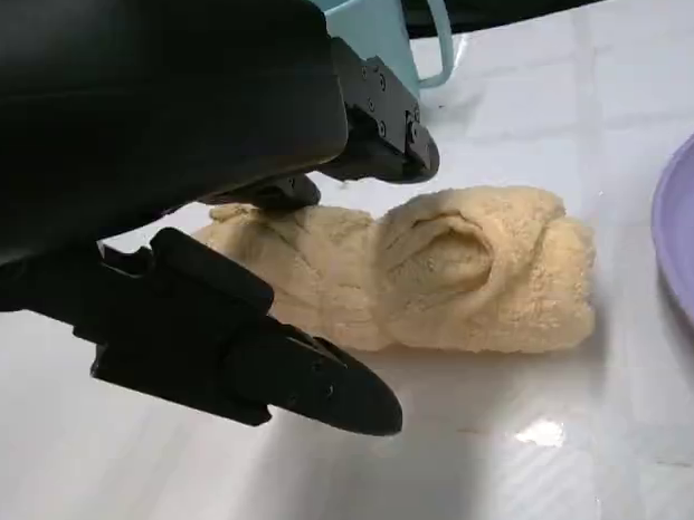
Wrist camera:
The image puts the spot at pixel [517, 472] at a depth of 5.7 inches.
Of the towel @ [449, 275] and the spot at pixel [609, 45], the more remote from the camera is the spot at pixel [609, 45].
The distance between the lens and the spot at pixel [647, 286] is 6.8 inches.
